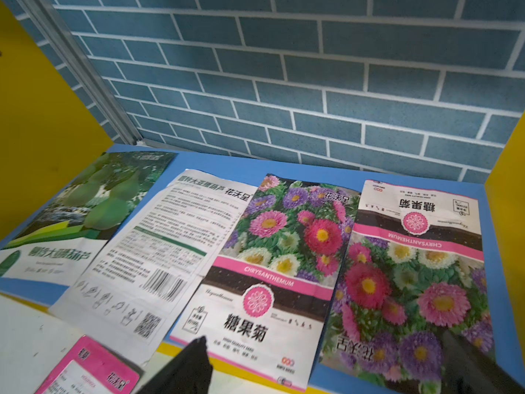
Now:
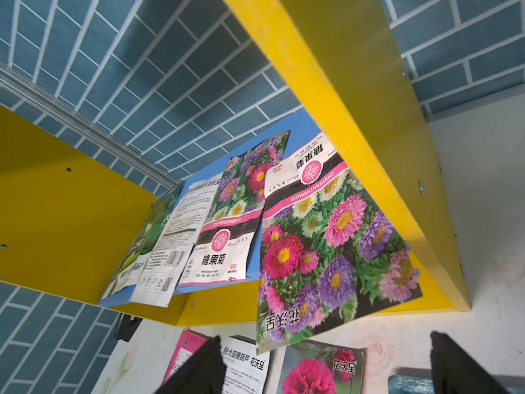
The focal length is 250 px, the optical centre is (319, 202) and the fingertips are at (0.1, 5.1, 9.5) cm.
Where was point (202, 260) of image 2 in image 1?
[225, 320]
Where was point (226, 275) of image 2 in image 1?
[273, 370]
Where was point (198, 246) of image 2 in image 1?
[216, 289]
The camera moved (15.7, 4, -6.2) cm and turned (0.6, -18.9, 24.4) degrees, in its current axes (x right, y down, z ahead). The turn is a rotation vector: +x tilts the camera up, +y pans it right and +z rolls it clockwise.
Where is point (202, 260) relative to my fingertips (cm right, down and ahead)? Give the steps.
In image 1: (225, 320)
Lens distortion: small
With the camera's turn undone = (225, 320) rotated by (-0.6, 18.9, -24.4) degrees = (364, 330)
Shift in x = 364 − 202 = 162 px
Pixels from centre = 364 − 319 = 45 px
Depth = (focal length × move right − pixels from centre × move ahead) ÷ shift = (250 × 15.7 − 45 × (-6.2)) ÷ 162 = (3925 − (-279)) ÷ 162 = 4204 ÷ 162 = 26.0 cm
Right of the camera ≈ -12.2 cm
Down from the camera ≈ 5.6 cm
From the fingertips = (right, down, depth) − fingertips = (-12.2, 5.6, 26.0) − (0.1, 5.1, 9.5) = (-12.3, 0.5, 16.5) cm
If I closed now, would that point be between the fingertips? no
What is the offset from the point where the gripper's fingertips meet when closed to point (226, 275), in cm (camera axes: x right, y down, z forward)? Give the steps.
In image 1: (273, 370)
Lens distortion: small
With the camera's turn undone = (273, 370) rotated by (-0.6, 18.9, -24.4) degrees = (432, 367)
Shift in x = 432 − 226 = 206 px
Pixels from centre = 432 − 319 = 113 px
Depth = (focal length × move right − pixels from centre × move ahead) ÷ shift = (250 × 15.7 − 113 × (-6.2)) ÷ 206 = (3925 − (-700.6)) ÷ 206 = 4625.6 ÷ 206 = 22.5 cm
Right of the camera ≈ -8.4 cm
Down from the camera ≈ 6.1 cm
From the fingertips = (right, down, depth) − fingertips = (-8.4, 6.1, 22.5) − (0.1, 5.1, 9.5) = (-8.5, 1.0, 13.0) cm
If I closed now, would that point be between the fingertips? no
